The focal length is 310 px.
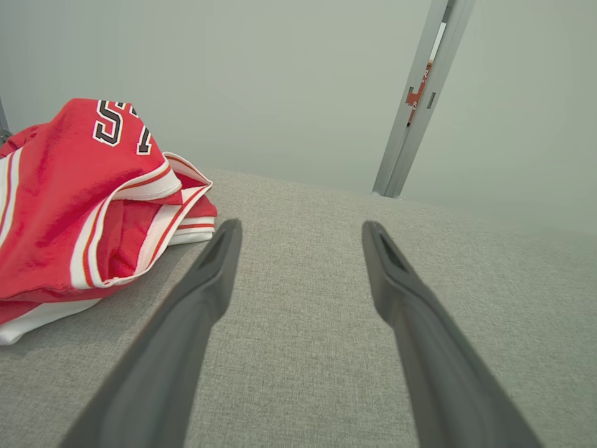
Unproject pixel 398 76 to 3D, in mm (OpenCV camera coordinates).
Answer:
(217, -319, 648)

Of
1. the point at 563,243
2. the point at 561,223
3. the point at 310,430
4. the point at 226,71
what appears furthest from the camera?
the point at 561,223

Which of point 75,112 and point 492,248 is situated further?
point 492,248

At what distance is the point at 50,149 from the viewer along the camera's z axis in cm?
23.0

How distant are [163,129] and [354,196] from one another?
53.9 cm

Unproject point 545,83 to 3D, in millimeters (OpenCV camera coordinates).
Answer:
(535, -305, 637)

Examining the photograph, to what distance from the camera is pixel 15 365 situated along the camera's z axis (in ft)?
0.598

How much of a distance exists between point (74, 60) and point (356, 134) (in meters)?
0.673

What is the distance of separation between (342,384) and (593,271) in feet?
1.285

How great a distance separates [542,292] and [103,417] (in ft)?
1.317

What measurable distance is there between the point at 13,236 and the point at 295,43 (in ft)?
2.001

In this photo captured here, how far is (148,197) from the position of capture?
0.799 ft

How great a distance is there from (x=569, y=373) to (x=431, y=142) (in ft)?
1.906

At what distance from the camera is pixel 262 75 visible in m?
0.658

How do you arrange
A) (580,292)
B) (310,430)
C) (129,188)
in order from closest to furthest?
(310,430) < (129,188) < (580,292)

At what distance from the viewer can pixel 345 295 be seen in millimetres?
272

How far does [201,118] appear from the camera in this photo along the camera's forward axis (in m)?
0.715

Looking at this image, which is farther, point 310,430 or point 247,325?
point 247,325

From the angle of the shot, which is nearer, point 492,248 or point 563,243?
point 492,248

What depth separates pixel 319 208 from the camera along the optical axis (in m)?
0.398

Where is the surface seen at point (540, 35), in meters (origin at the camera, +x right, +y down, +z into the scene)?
(0.493, -0.383, 0.591)

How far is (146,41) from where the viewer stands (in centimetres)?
63.1

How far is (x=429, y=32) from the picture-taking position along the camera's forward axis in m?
0.602
